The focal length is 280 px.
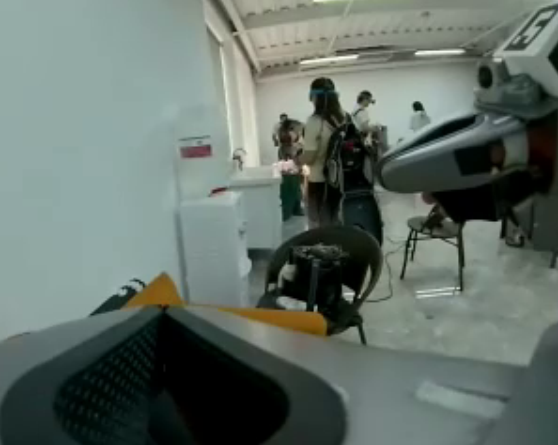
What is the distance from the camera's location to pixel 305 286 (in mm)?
1274

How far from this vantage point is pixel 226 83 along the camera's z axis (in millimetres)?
3791

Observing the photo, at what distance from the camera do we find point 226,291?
4.833 ft

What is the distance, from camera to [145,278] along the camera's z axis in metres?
1.08

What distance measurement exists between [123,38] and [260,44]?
4503 millimetres

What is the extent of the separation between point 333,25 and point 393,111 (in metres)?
2.18

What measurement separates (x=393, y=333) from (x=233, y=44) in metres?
4.15

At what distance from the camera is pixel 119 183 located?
0.89 metres

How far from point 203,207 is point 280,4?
366.3 centimetres

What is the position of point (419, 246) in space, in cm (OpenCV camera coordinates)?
(142.0, 26.4, 298.7)

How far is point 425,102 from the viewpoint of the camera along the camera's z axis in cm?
564.3

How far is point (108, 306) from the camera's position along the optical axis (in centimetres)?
78.3

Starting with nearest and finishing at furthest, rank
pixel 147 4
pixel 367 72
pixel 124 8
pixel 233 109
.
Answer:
pixel 124 8
pixel 147 4
pixel 233 109
pixel 367 72

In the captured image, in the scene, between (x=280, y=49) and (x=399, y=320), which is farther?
(x=280, y=49)

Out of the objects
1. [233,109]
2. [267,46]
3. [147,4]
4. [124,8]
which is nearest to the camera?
[124,8]

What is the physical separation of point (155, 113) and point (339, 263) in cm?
107.0

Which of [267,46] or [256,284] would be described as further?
[267,46]

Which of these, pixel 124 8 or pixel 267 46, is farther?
pixel 267 46

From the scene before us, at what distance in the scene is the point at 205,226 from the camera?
1.36 m

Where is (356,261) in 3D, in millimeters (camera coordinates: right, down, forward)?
(342, 175, 1338)

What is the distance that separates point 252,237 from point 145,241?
1.49 metres

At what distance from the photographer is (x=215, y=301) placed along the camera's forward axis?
4.903ft

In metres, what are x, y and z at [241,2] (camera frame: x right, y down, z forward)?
(-0.297, -2.917, 3.152)
